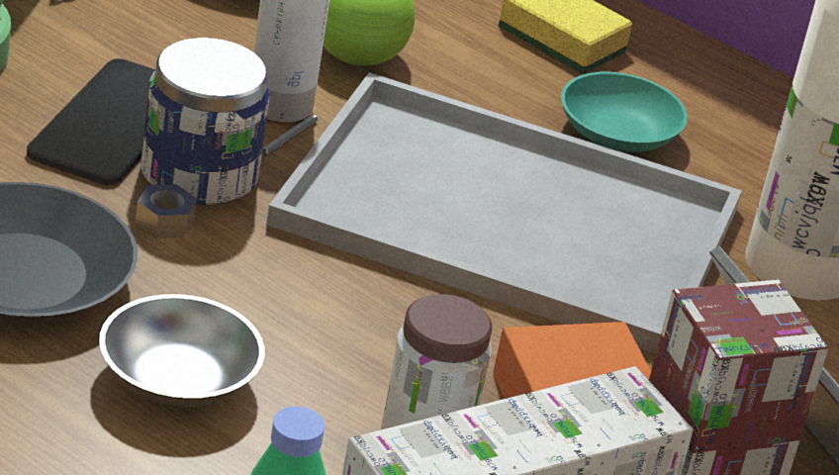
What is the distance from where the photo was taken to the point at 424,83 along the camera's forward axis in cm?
206.0

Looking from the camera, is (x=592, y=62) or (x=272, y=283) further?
(x=592, y=62)

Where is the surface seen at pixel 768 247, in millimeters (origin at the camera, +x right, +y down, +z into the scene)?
(263, 8, 1887)

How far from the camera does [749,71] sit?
7.074 ft

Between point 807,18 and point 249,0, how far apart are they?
0.47 metres

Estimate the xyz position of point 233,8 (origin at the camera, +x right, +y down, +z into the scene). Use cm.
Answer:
(-15.6, -19.3, 211.1)

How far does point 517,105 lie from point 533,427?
63.2cm

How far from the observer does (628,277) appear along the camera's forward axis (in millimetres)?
1874

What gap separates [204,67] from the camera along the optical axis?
1.84m

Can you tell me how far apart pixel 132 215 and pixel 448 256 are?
0.774 feet

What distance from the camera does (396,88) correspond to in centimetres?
201.6

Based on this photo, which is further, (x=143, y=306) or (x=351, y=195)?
(x=351, y=195)

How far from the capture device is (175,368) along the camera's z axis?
5.589 feet

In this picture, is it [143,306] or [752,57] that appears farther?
[752,57]

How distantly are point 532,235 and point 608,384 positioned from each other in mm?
405

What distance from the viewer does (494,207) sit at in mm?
1922

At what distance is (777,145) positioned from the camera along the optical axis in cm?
186.3
